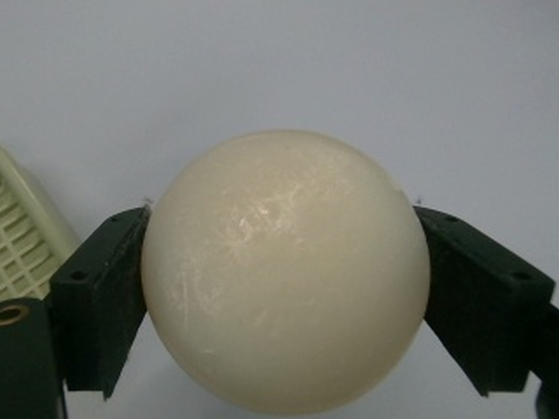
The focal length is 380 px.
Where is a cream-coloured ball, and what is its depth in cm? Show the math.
Position in the image: (285, 250)
Endpoints: (142, 272), (428, 272)
Span in the image = 428 - 142 = 286 px
Real span ≈ 6.1 cm
Distance = focal length * real span / span in the image = 380 * 6.1 / 286 = 8.1 cm
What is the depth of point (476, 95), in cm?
23.9
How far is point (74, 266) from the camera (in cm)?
7.2
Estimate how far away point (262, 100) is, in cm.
24.1
